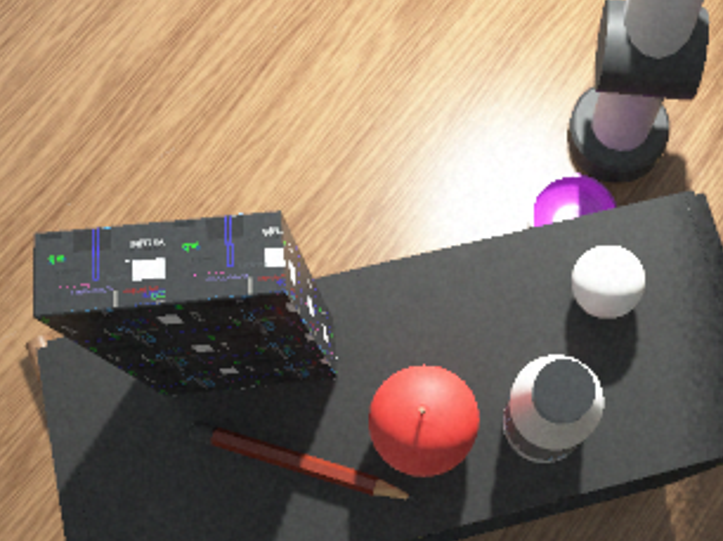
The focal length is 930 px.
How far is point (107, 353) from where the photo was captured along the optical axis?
0.454m

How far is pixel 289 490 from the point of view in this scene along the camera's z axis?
53.6 centimetres

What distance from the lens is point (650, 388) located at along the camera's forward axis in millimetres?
534

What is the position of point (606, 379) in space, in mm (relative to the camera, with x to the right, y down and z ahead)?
(145, 65, 538)

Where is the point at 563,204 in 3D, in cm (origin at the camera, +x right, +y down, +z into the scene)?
(20.1, -6.5, 91.7)

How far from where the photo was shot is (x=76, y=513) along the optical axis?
0.543 meters

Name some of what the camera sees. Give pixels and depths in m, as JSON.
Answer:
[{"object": "box", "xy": [187, 301], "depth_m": 0.387}, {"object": "ball", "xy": [608, 282], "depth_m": 0.513}]

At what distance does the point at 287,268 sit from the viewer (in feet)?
1.299

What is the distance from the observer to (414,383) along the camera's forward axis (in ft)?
1.624

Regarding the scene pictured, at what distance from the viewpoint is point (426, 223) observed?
928mm

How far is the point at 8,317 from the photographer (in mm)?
937
